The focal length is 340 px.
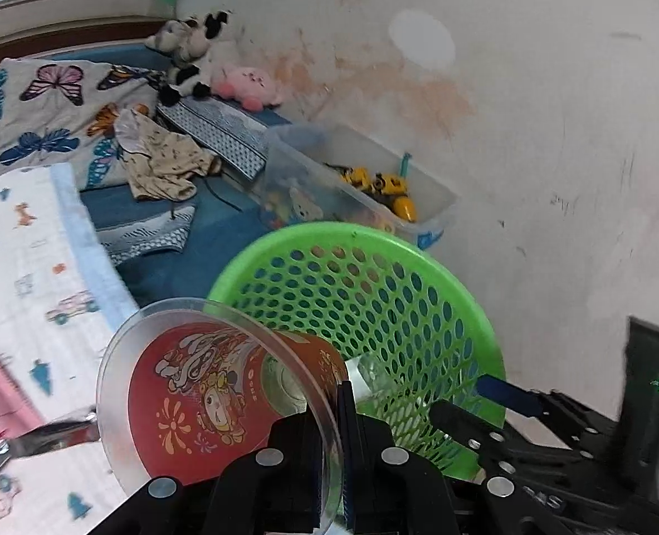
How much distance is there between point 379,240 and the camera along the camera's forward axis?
0.35 m

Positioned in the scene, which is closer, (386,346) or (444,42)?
(386,346)

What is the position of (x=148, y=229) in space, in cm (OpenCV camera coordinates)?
(-42.2, -9.9, 72.4)

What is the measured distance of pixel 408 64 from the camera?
2.511ft

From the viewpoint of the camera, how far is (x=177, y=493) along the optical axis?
5.8 centimetres

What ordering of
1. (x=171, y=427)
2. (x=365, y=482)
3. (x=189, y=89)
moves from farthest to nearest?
(x=189, y=89)
(x=171, y=427)
(x=365, y=482)

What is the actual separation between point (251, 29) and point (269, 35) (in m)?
0.10

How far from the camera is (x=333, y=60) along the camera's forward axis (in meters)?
0.88

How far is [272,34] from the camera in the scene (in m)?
0.95

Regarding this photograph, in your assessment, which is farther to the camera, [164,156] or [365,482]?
[164,156]

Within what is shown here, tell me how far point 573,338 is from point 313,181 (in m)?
0.78

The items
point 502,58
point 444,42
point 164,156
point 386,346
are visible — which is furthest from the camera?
point 164,156

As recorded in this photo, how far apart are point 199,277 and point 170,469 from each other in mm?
608

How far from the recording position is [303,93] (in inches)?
38.66

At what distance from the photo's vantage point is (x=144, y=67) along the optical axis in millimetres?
924

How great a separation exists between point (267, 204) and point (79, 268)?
0.62 m

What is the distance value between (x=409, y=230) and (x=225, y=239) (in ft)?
1.40

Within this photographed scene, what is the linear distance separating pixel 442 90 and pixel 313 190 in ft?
1.38

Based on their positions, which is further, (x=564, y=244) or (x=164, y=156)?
(x=164, y=156)

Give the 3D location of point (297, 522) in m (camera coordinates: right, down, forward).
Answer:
(-0.007, 0.055, 0.059)

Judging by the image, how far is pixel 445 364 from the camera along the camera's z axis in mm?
344

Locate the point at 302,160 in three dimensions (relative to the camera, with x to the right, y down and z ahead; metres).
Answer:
(-0.056, -0.226, 0.698)

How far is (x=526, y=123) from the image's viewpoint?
0.66 m
